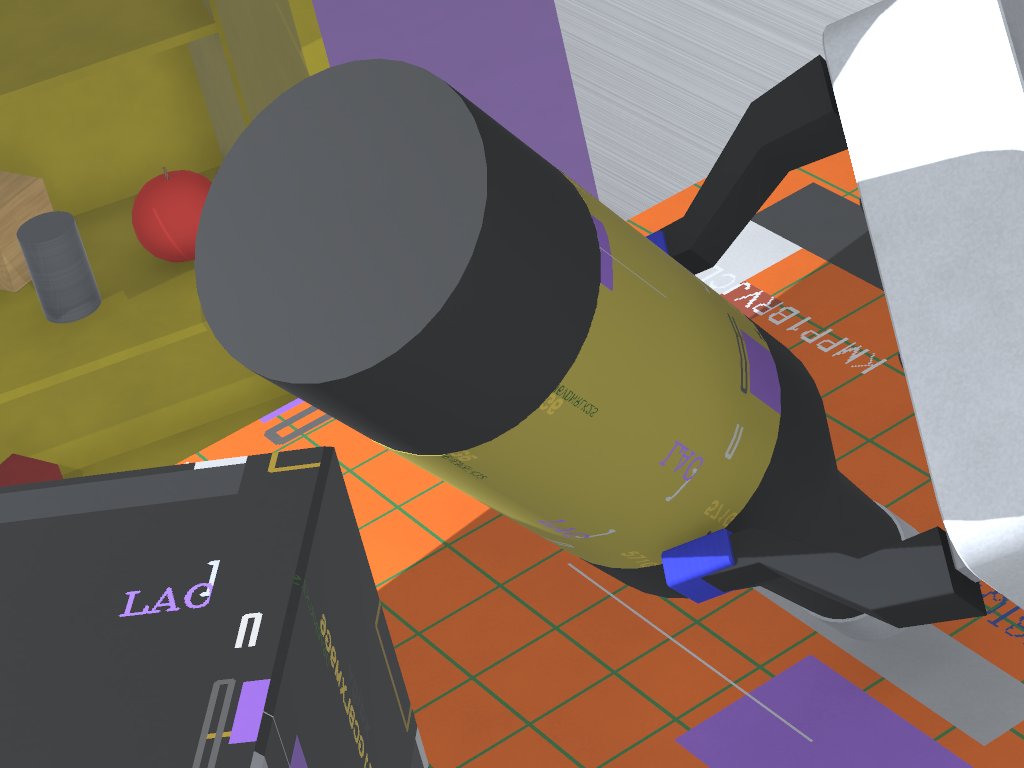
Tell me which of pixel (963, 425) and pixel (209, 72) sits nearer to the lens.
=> pixel (963, 425)
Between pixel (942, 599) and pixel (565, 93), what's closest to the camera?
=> pixel (942, 599)
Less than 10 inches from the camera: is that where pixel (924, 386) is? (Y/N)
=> N
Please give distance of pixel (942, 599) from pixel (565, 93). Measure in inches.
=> 93.3 inches
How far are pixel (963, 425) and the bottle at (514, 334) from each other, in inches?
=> 3.5 inches
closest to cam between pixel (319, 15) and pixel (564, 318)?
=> pixel (564, 318)
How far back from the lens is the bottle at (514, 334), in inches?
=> 20.1 inches
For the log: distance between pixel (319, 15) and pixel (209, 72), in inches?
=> 35.6 inches
